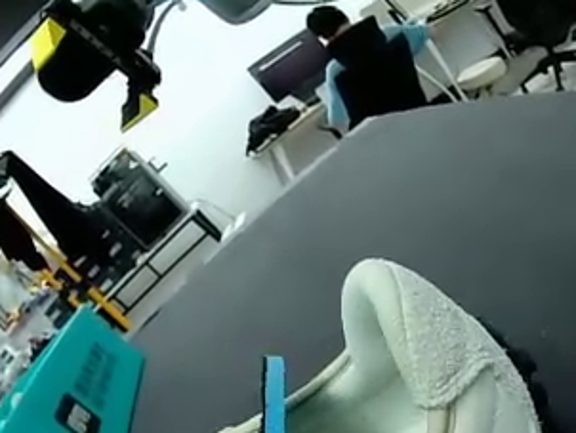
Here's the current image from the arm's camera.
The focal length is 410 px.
The offset in depth of point x=187, y=102 relative to point x=557, y=432 is 2.80 meters.
Looking at point x=142, y=422 and point x=176, y=151, the one further back is point x=176, y=151.
From where the picture was taken, point x=288, y=94 is about 2.93 meters away.
Point x=58, y=348 sits 0.43 meters from the camera.
The distance between the camera and point x=563, y=82 comes out to 2.20 meters.
